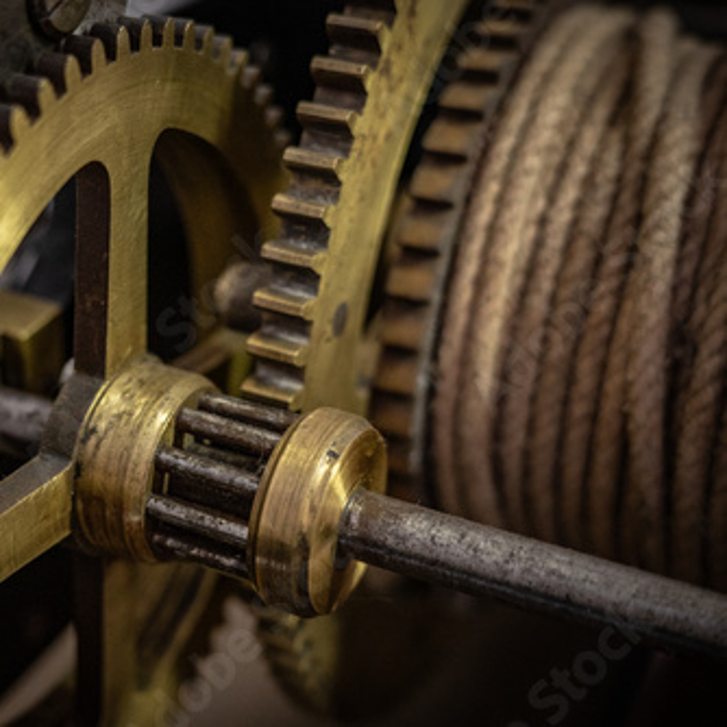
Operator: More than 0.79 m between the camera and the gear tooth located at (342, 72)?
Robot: No.
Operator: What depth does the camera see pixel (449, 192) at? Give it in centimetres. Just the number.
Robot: 65.8
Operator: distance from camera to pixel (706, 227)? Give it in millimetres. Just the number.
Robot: 632
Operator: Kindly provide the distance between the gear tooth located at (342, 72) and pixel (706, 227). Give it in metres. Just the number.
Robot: 0.146
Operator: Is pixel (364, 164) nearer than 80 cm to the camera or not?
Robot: Yes.
